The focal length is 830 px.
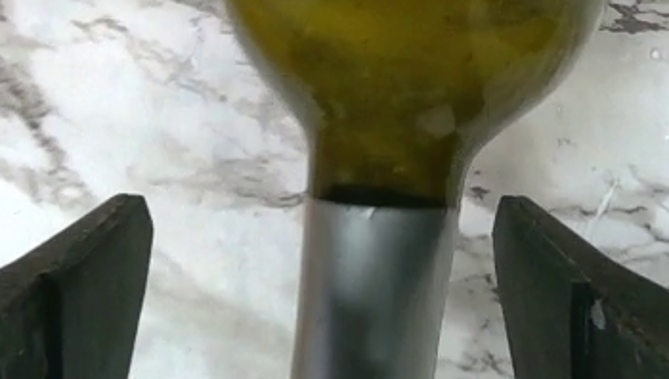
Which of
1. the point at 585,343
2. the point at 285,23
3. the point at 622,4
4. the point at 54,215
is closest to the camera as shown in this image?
the point at 585,343

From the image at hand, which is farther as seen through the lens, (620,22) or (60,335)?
(620,22)

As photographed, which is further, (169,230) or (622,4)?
(169,230)

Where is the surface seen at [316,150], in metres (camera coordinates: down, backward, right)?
(-0.007, -0.152, -0.003)

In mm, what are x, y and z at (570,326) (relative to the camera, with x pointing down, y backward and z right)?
(16, -99, 28)

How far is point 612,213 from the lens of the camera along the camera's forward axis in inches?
8.80

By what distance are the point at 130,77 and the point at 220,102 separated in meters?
0.03

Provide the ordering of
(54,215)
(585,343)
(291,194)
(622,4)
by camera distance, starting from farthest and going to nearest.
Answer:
1. (54,215)
2. (291,194)
3. (622,4)
4. (585,343)

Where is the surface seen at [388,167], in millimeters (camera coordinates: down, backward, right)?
(-4, -146, 10)

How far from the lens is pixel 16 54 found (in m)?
0.27

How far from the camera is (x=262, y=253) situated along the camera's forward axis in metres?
0.25

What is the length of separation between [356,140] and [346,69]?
13mm

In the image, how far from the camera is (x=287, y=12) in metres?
0.14

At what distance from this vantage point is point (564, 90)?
22.3 centimetres

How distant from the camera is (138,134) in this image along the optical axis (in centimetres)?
26.0

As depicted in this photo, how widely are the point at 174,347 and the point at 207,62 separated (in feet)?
0.29

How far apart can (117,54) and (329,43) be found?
141 mm

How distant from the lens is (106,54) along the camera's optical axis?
10.25 inches

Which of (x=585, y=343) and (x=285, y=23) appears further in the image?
(x=285, y=23)

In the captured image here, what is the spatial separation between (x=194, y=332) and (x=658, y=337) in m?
0.20

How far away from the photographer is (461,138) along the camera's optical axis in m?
0.15

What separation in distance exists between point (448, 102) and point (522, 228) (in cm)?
2.7

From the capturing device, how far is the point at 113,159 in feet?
0.86
